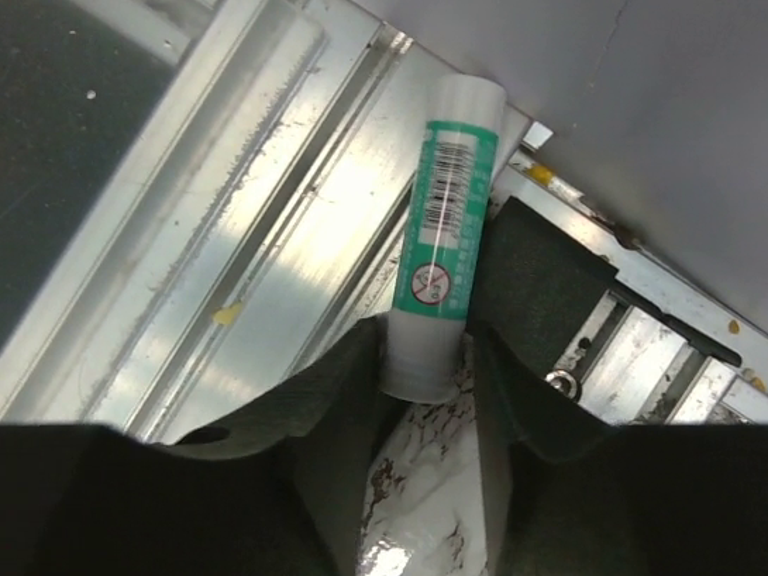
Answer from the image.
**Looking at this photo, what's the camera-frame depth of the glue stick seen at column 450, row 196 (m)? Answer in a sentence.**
The glue stick seen at column 450, row 196 is at a depth of 0.133 m.

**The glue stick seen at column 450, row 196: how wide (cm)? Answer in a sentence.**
The real width of the glue stick seen at column 450, row 196 is roughly 1.8 cm.

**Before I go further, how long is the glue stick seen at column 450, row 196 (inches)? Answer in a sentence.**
The estimated length of the glue stick seen at column 450, row 196 is 3.1 in.

